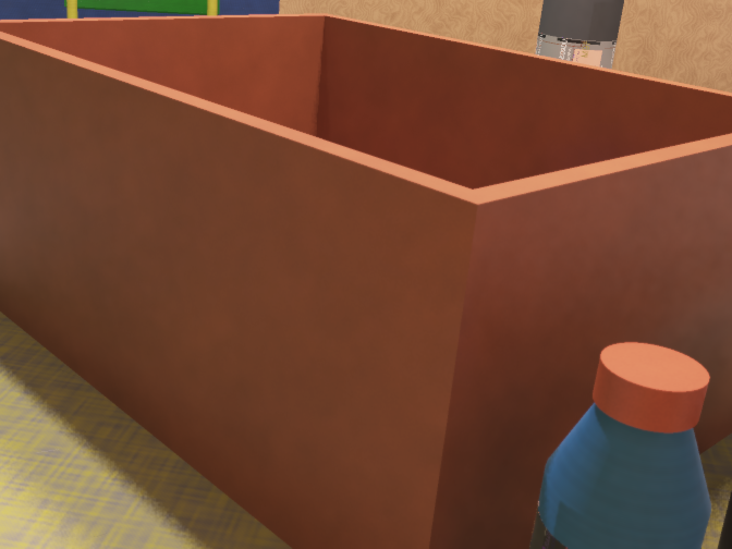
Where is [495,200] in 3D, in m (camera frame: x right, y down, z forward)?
(0.039, -0.022, 0.280)

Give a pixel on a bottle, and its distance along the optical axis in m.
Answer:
[630,459], 0.261 m

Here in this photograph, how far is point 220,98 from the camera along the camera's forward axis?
673mm

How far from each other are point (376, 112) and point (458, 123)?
80 millimetres

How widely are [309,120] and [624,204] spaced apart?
440 mm

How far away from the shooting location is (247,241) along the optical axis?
0.361m

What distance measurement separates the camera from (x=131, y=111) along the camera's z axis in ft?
1.326

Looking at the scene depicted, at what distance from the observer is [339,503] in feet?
1.154

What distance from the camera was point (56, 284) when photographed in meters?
0.496

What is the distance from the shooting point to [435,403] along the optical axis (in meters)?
0.304

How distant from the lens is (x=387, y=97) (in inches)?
27.08

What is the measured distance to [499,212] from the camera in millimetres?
283

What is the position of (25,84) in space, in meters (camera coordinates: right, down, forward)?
(-0.179, -0.100, 0.474)

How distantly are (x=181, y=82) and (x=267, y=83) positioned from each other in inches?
3.10

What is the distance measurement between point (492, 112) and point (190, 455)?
0.322 m
